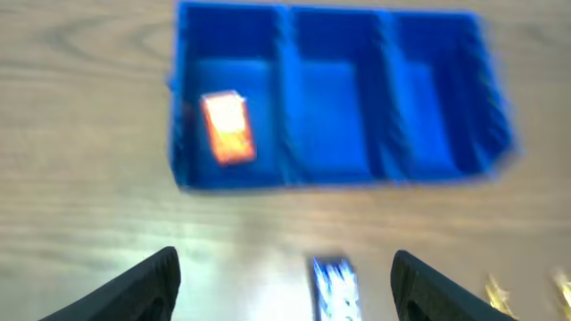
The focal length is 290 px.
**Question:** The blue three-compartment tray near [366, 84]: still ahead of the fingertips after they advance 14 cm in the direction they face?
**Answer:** yes

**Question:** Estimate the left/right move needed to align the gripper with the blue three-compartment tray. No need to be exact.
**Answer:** right by 8 cm

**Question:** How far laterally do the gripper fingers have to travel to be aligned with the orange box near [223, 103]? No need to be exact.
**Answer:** left by 6 cm

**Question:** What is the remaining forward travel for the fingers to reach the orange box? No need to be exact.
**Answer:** approx. 19 cm

